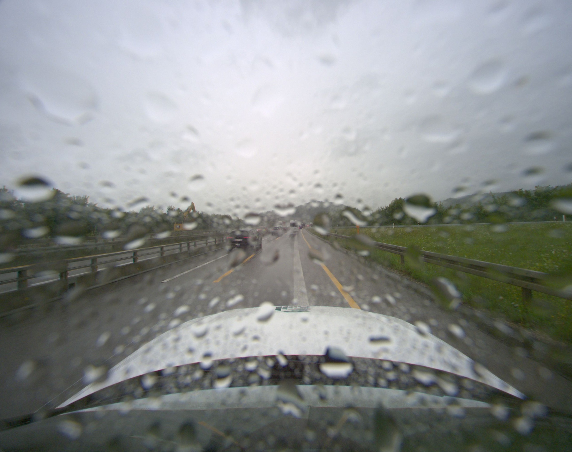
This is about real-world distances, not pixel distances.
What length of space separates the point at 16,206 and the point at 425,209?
67.1 metres

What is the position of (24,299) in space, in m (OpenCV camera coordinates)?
(-5.21, 1.45, 4.20)

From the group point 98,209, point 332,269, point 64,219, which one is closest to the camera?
point 332,269

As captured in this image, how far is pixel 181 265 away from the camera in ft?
30.7

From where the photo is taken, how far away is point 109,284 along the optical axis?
6039 mm

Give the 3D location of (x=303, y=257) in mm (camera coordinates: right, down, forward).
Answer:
(633, 1563, 10352)

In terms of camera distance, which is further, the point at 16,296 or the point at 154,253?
the point at 154,253

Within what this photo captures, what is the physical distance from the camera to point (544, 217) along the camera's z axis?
30.2m

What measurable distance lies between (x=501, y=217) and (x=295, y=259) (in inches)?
1571

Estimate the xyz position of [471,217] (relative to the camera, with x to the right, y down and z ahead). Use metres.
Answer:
(30.73, -1.29, 36.18)

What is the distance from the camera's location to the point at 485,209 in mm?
34402

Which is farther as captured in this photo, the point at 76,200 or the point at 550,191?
the point at 76,200

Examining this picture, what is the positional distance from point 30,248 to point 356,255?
1633cm

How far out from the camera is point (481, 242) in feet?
40.2

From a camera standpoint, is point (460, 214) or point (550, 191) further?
point (460, 214)

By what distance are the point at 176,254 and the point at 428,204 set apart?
49.8 metres

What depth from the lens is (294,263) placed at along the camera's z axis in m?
8.60

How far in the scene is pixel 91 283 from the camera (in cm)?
565

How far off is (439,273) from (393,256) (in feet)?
13.3

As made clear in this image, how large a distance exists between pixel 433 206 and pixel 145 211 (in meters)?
68.7

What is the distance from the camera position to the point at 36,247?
11.3 metres

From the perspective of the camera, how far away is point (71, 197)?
3824cm

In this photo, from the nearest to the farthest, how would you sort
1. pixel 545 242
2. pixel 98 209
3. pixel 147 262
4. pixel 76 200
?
1. pixel 147 262
2. pixel 545 242
3. pixel 76 200
4. pixel 98 209
